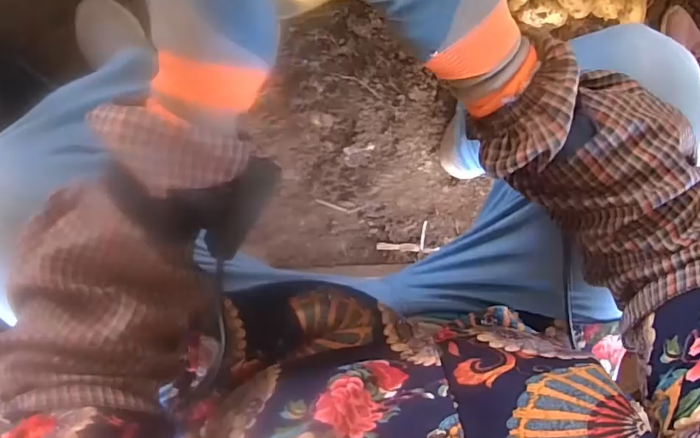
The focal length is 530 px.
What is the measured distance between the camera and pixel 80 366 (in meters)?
0.272

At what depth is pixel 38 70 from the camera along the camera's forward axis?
679 millimetres

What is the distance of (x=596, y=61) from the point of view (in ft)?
1.146

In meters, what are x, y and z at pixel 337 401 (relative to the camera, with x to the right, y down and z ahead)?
(-0.004, 0.098, 0.269)

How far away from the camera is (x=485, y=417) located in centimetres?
25.8

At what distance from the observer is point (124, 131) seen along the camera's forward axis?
24.3 cm

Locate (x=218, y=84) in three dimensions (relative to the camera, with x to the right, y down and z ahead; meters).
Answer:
(-0.066, -0.067, 0.252)

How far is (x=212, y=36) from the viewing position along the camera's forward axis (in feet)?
0.779

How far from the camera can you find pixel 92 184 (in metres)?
0.298

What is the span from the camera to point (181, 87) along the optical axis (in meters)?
0.251

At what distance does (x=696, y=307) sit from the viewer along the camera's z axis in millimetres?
260
